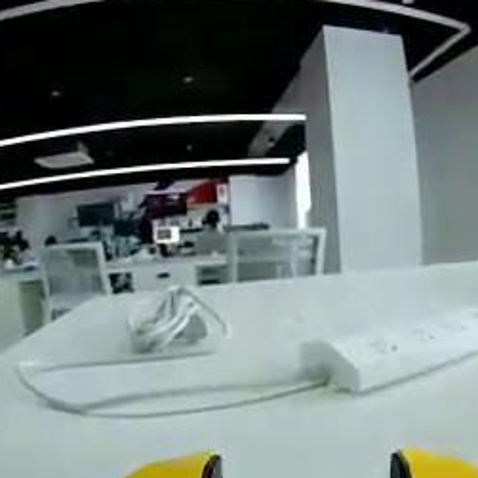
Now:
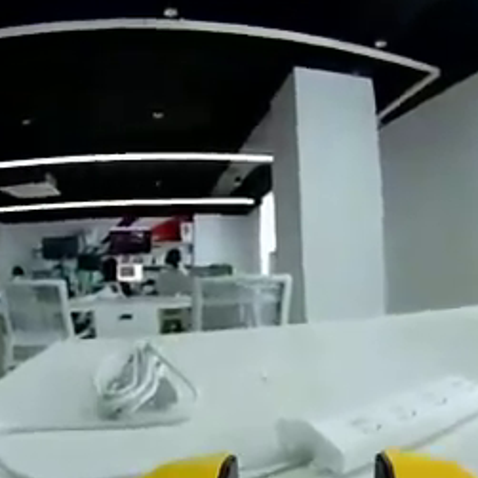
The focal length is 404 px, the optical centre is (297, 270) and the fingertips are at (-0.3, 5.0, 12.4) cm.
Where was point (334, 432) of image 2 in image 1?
[353, 352]
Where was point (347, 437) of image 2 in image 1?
[365, 356]
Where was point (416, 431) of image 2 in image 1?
[433, 356]
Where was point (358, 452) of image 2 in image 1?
[375, 369]
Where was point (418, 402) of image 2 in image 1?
[436, 328]
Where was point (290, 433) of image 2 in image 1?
[312, 354]
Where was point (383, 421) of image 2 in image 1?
[400, 344]
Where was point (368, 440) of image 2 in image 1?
[384, 360]
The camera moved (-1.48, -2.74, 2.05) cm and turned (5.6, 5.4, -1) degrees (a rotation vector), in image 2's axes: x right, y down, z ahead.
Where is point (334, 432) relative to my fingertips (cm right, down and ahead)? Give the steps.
In image 1: (353, 352)
Lens distortion: too large to triangulate
Estimated depth ≈ 28.9 cm
Right of the camera ≈ 2.8 cm
Down from the camera ≈ 12.3 cm
From the fingertips = (right, down, depth) − fingertips = (2.8, 12.3, 28.9) − (-0.3, 5.0, 12.4) = (3.1, 7.3, 16.5) cm
Between the fingers? no
